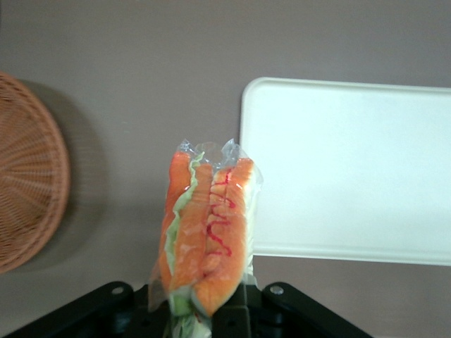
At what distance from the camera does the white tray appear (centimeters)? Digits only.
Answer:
41.5
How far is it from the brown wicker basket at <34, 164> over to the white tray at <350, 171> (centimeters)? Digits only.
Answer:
47.3
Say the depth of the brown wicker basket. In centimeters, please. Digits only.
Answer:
40.2
